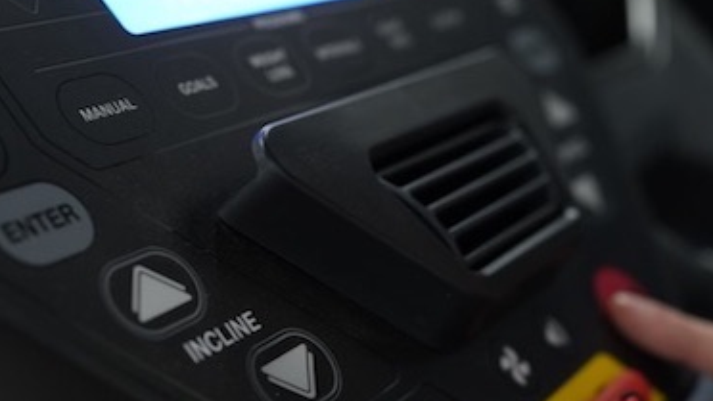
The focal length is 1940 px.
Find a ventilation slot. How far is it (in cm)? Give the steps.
Location: (478, 188)
Edges: (380, 158), (556, 219)
Size in pixels = √((556 − 380)² + (219 − 158)²) = 186 px
Actual size ≈ 5.1 cm
Distance from the camera = focal length × actual size / size in pixels = 1940 × 5.1 / 186 = 53.2 cm
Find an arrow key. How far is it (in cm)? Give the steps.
Location: (154, 292)
Edges: (104, 279), (204, 306)
Size in pixels = √((204 − 104)² + (306 − 279)²) = 104 px
Actual size ≈ 2.3 cm
Distance from the camera = focal length × actual size / size in pixels = 1940 × 2.3 / 104 = 42.9 cm
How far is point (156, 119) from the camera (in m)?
0.476
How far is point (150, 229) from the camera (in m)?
0.451
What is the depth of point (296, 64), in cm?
52.8
